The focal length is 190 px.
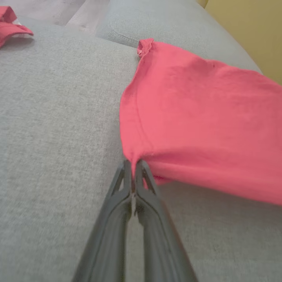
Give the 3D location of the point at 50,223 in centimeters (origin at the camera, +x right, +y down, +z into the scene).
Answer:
(-5.8, 5.3, 11.7)

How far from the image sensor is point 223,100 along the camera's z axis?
0.822ft

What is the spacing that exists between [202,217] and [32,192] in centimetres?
12.9

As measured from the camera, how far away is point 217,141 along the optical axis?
187 mm

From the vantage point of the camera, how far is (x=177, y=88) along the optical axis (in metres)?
0.239

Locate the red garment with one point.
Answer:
(234, 129)

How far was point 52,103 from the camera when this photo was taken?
0.181 metres

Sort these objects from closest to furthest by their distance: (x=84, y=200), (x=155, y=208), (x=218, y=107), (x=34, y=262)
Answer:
1. (x=155, y=208)
2. (x=34, y=262)
3. (x=84, y=200)
4. (x=218, y=107)

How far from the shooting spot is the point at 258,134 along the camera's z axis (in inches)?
8.46

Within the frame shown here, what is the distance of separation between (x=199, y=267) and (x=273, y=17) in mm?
957

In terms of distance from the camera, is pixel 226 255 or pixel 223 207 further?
pixel 223 207

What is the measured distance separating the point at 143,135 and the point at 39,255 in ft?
0.366

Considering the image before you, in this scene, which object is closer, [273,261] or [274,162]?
[273,261]

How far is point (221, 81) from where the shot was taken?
11.29 inches

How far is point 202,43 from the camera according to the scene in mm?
584

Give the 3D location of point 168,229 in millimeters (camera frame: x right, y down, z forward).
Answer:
(9, 30, 64)

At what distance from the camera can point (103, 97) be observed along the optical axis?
0.210 metres

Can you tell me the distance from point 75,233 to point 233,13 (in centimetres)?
125.7
